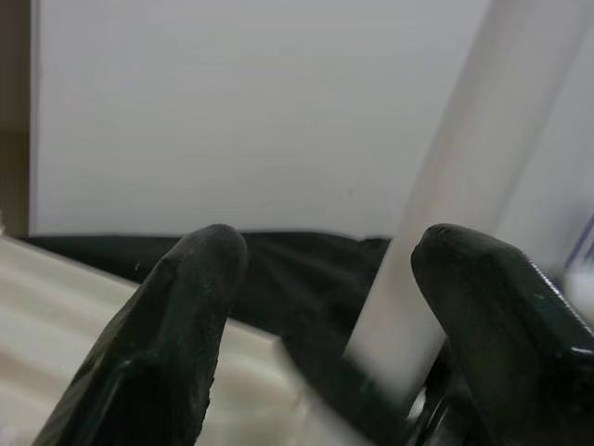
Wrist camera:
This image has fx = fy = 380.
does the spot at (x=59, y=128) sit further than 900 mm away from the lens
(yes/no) no
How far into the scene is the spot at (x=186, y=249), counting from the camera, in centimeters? 7.6 cm, roughly.
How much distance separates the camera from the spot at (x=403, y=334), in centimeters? Maybe 10.9 cm.
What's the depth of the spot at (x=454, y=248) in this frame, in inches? Around 3.3 in.
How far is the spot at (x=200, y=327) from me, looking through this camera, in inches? Its depth is about 2.6 in.
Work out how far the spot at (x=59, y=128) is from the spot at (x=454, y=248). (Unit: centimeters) About 46.0 cm.
